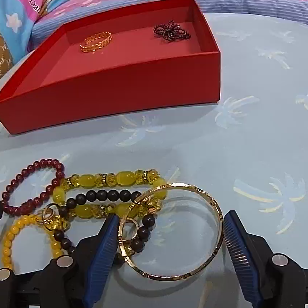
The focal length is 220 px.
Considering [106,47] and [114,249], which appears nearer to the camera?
[114,249]

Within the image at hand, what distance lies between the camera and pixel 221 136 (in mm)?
169

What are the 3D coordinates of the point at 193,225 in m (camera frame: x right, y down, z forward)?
(0.024, 0.044, 0.132)

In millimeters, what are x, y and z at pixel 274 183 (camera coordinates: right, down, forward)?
(81, 20, 135)

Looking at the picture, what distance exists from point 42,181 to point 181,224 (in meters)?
0.126

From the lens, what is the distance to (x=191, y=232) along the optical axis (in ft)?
0.423

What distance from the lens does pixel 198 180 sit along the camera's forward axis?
15.0 cm

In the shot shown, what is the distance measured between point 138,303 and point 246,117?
0.161 metres

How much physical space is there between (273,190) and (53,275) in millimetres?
135

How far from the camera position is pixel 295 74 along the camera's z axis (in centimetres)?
20.2

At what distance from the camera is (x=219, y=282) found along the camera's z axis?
106 millimetres

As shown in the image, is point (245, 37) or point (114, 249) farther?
point (245, 37)

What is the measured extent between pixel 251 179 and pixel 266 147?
0.031 metres

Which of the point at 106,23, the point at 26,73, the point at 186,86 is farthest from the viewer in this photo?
the point at 106,23

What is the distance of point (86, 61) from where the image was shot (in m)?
0.304

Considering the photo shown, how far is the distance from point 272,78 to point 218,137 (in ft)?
0.344

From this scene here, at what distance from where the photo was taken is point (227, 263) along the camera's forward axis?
0.112 m

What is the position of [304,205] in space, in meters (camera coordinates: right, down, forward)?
(0.098, 0.034, 0.120)

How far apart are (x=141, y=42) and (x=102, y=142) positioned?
0.197 m

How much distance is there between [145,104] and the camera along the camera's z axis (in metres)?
0.197

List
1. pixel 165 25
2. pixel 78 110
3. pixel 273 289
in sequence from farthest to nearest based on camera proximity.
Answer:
pixel 165 25, pixel 78 110, pixel 273 289

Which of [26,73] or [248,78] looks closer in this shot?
[248,78]

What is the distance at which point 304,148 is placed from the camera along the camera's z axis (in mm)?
145
